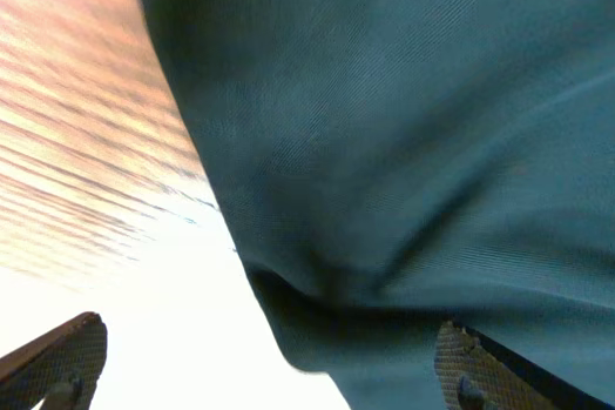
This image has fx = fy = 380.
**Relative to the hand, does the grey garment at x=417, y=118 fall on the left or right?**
right

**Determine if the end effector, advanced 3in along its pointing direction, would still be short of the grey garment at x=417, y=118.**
no

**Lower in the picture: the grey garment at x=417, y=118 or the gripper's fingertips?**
the gripper's fingertips

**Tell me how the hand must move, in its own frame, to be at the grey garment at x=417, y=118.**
1.8in to the right, 1.7in up, 2.0in forward

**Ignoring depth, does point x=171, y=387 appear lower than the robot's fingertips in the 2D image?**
yes

